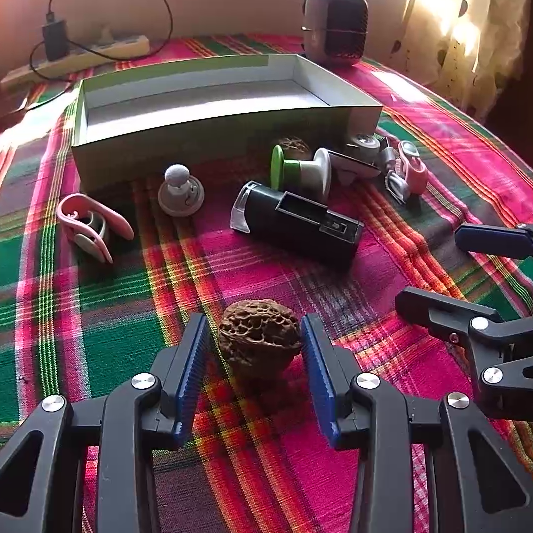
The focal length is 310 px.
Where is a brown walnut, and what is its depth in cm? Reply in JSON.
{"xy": [260, 334], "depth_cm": 10.8}
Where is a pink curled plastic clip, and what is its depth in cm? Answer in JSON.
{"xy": [77, 208], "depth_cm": 15.2}
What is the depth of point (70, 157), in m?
0.207
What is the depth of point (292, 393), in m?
0.113
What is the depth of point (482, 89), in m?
0.618
